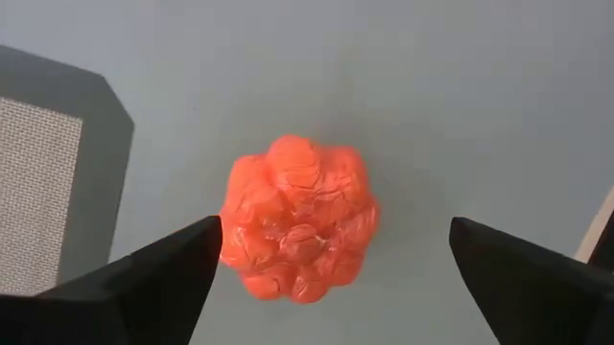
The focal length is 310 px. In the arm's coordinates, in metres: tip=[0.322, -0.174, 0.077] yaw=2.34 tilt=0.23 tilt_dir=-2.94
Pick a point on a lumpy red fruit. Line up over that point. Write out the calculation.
Lumpy red fruit: at (299, 214)
Spot straight below the gripper: (332, 220)
Error right in the image ≈ -0.013 m
Error up in the image ≈ 0.003 m
Image right, in the arm's axes = (cos(yaw), sin(yaw)) = (cos(2.34), sin(2.34)) = (-0.696, 0.718)
Image up, in the arm's axes = (-sin(yaw), cos(yaw)) = (-0.718, -0.696)
Move = error right × image right + error up × image up = -0.013 × (-0.696, 0.718) + 0.003 × (-0.718, -0.696) = (0.007, -0.011) m
New position = tip + move = (0.322, -0.174) + (0.007, -0.011) = (0.329, -0.185) m
Distance to move = √(0.007² + (-0.011)²) = 0.013 m
Lined up already (within 0.02 m)? 0.013 < 0.02, so yes
